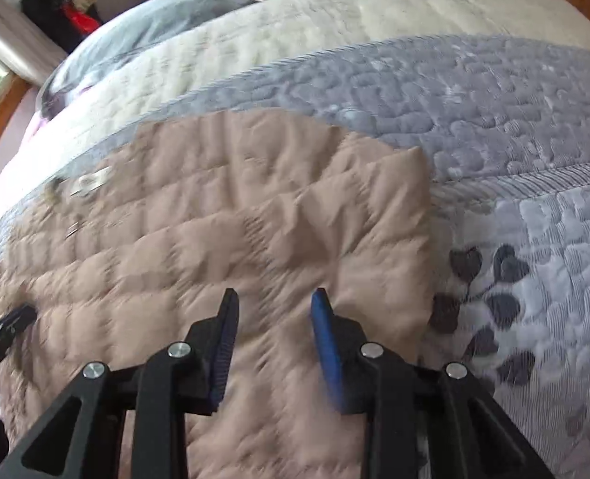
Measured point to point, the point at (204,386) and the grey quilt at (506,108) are 24.4 cm apart.
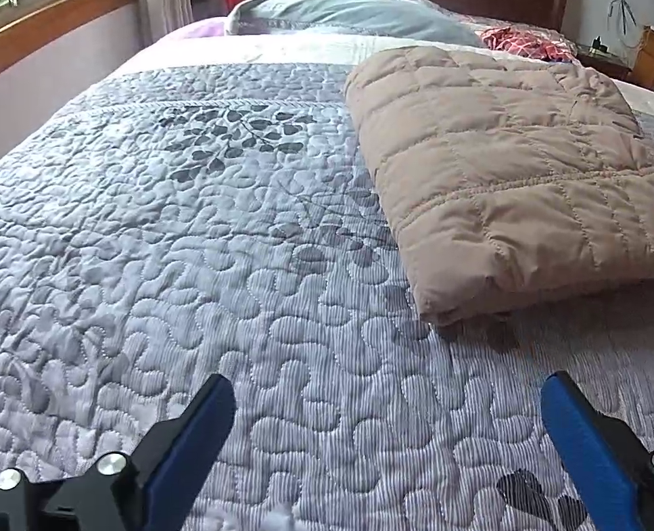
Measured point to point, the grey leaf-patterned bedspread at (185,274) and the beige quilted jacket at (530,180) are 23.3 cm apart.
